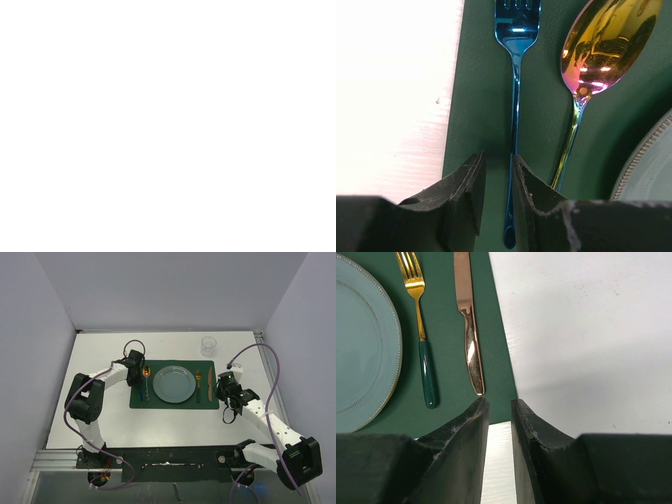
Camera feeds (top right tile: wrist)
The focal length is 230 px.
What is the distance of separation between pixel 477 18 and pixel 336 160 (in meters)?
0.130

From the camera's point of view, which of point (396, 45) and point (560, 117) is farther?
point (560, 117)

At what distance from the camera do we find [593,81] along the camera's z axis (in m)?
0.123

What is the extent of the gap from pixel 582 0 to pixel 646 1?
0.035m

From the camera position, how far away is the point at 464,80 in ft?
0.444

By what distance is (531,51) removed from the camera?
13.1cm

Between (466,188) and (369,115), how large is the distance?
3.64 inches

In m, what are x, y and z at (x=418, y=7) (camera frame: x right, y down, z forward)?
(-0.044, -0.061, 0.119)

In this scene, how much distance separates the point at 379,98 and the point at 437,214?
0.112 metres

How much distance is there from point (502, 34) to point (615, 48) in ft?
0.184

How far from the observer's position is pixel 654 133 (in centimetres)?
13.4

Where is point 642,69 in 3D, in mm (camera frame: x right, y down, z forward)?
(84, -34, 138)

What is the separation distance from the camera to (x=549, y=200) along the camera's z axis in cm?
7.4

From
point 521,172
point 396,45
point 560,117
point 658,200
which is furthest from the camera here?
point 658,200

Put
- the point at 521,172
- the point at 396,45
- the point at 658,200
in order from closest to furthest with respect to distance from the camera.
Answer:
the point at 521,172 < the point at 396,45 < the point at 658,200

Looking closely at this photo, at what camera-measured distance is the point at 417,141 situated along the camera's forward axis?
0.149 meters

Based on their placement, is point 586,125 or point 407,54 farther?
point 586,125

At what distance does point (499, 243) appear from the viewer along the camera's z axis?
0.192 metres

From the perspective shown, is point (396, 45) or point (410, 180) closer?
point (396, 45)

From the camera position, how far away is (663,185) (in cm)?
16.6

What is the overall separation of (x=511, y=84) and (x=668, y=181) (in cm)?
13.7

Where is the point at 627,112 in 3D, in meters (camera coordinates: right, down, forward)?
(0.080, -0.009, 0.149)

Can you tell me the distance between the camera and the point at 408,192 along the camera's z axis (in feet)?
0.543
